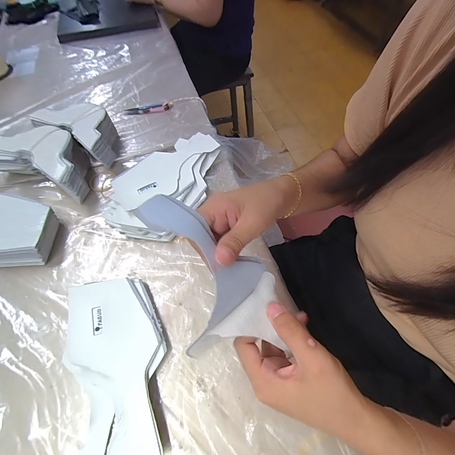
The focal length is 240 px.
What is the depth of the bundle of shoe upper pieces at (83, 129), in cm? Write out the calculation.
Edges: (32, 113), (115, 160)
True span ≈ 19.1 cm
Apparent span = √((115 - 32)² + (160 - 113)²) = 95 px
Distance from the camera = focal length × true span / apparent span = 240 × 19.1 / 95 = 48.3 cm
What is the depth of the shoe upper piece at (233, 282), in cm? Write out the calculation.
Edges: (134, 210), (289, 352)
True span ≈ 18.1 cm
Apparent span = √((289 - 134)² + (352 - 210)²) = 210 px
Distance from the camera = focal length × true span / apparent span = 240 × 18.1 / 210 = 20.7 cm
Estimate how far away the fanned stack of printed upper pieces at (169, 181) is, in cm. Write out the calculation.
Edges: (208, 134), (127, 236)
True span ≈ 23.5 cm
Apparent span = √((208 - 127)² + (236 - 134)²) = 130 px
Distance from the camera = focal length × true span / apparent span = 240 × 23.5 / 130 = 43.4 cm
